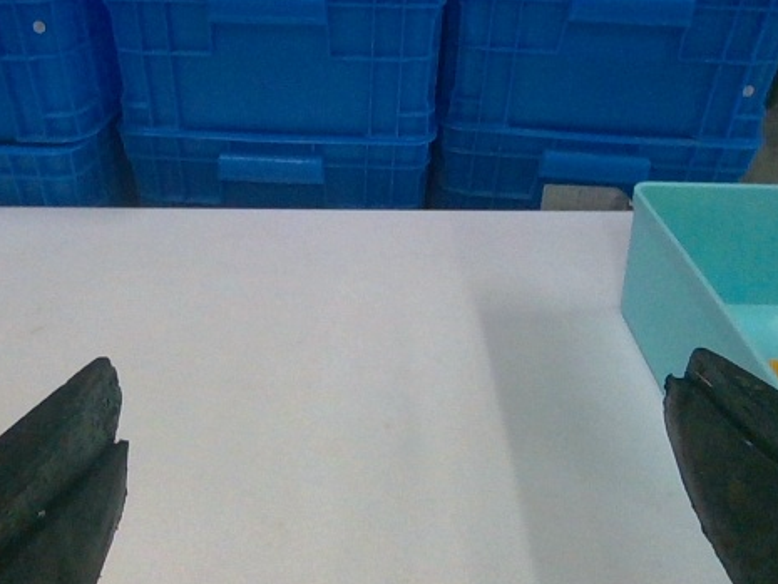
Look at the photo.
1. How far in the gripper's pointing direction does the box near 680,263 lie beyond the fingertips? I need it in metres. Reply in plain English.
The remaining forward travel before the fingers are even with the box near 680,263 is 0.249 m.
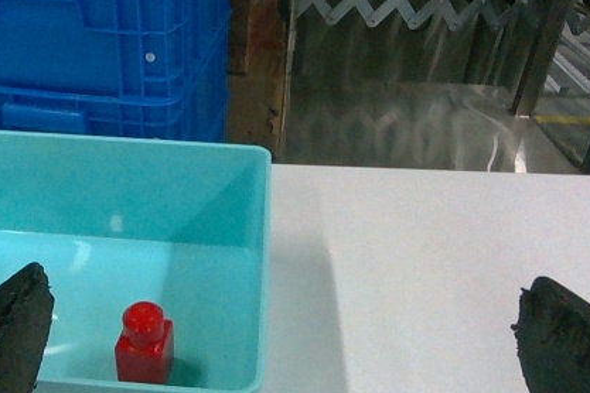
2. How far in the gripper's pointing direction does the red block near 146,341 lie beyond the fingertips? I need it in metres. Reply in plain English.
The remaining forward travel before the fingers are even with the red block near 146,341 is 0.170 m.
